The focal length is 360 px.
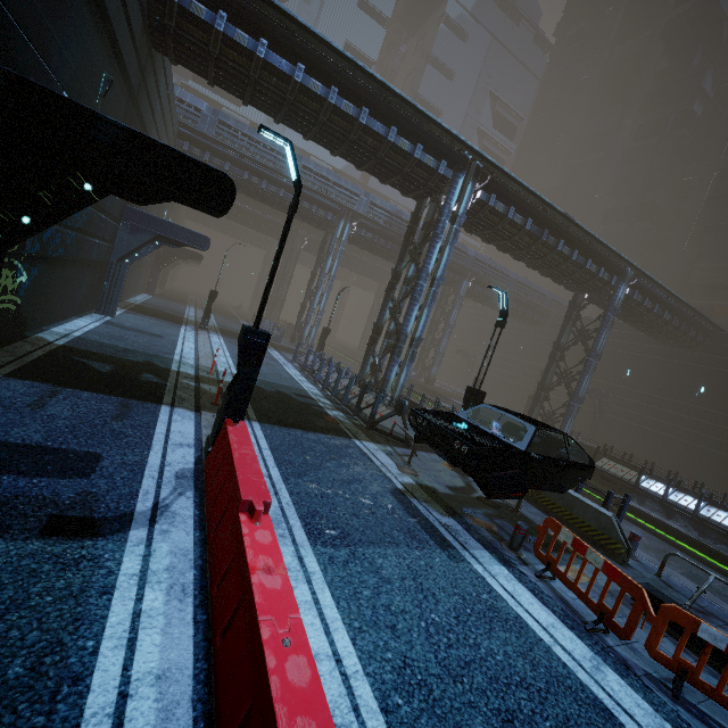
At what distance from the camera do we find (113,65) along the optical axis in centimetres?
1066

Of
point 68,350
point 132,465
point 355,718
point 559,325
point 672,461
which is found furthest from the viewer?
point 559,325

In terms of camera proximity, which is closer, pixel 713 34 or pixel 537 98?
pixel 713 34

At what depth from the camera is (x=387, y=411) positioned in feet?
42.3

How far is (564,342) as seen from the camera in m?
25.5

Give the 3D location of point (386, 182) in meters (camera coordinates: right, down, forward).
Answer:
(1.05, -8.58, 17.22)

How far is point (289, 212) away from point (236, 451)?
410 cm

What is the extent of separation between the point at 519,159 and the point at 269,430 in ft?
265

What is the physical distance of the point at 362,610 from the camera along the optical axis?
4.26 metres

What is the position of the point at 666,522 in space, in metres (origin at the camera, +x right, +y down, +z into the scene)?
(12.54, 6.59, 15.12)

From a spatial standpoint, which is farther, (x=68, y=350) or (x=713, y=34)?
(x=713, y=34)

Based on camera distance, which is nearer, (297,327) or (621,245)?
(297,327)

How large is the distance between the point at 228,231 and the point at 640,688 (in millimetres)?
59056

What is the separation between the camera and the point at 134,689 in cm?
273

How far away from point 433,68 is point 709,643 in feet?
232

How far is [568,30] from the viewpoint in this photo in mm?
68312

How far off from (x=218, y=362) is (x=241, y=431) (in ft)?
32.7

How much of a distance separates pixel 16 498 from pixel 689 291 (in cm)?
5851

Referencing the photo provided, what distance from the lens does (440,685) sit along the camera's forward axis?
3633 mm

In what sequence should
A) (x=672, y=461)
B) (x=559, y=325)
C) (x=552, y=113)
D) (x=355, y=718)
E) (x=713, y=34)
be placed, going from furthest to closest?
1. (x=552, y=113)
2. (x=713, y=34)
3. (x=559, y=325)
4. (x=672, y=461)
5. (x=355, y=718)

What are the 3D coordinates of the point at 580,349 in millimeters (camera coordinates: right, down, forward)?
(22306, -1464, 37469)

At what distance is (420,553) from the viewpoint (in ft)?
19.3

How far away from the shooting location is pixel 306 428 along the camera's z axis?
1022 cm
